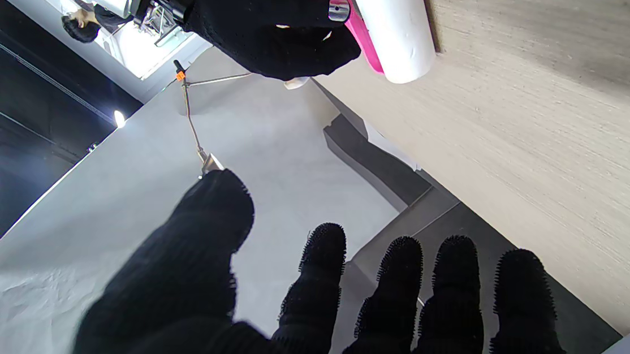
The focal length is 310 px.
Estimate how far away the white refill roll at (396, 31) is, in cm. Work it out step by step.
Physical span ~ 4.3 cm
Edges: (372, 41), (427, 19)
Apparent span = sqrt((427 - 372)**2 + (41 - 19)**2) = 59 px
Depth = focal length * physical span / apparent span = 310 * 4.3 / 59 = 22.6 cm
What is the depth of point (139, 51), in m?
4.702
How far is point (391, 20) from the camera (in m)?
0.218
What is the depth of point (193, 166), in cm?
86.6
